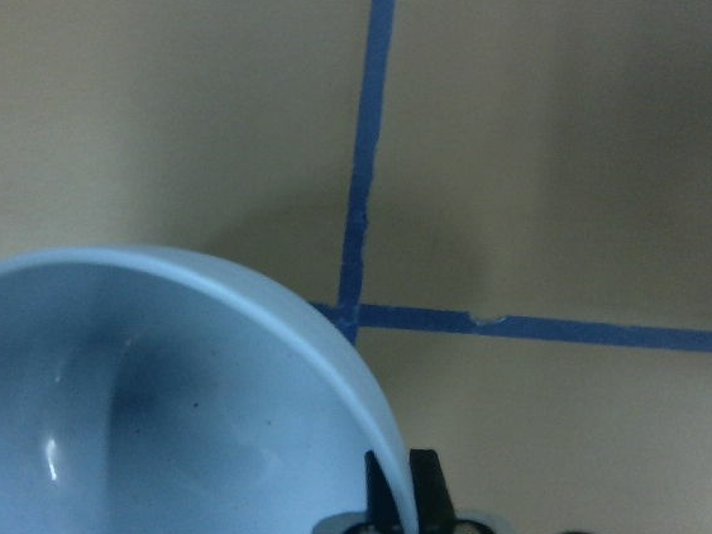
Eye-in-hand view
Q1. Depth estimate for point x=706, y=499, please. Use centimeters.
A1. About 27.9 centimeters.

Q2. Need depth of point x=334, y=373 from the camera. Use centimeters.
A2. About 13.4 centimeters.

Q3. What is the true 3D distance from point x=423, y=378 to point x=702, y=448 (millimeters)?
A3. About 140 millimeters.

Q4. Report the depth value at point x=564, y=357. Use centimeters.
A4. About 26.5 centimeters.

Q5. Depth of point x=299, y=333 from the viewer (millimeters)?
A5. About 141 millimeters.

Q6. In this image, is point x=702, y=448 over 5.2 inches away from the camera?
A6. Yes.

